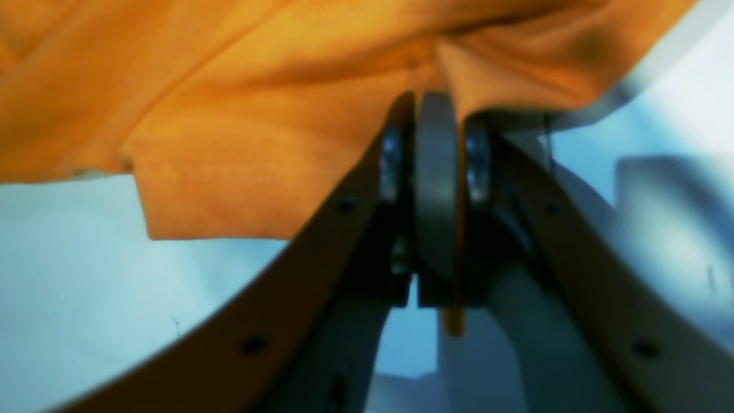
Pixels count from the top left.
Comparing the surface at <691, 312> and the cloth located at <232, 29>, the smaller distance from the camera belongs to the surface at <691, 312>.
